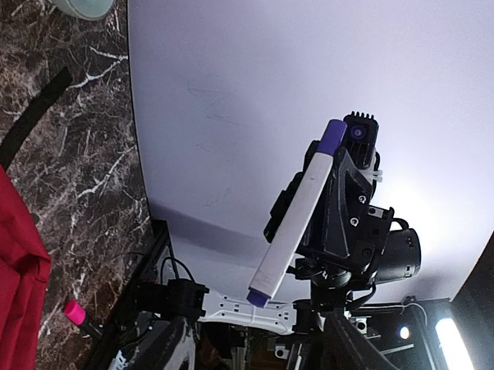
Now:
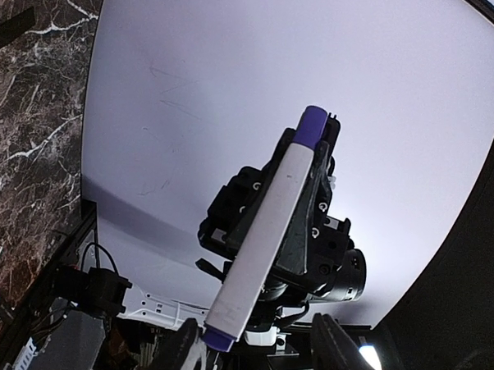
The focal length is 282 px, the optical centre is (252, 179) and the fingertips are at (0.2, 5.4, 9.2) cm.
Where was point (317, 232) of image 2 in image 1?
[357, 221]
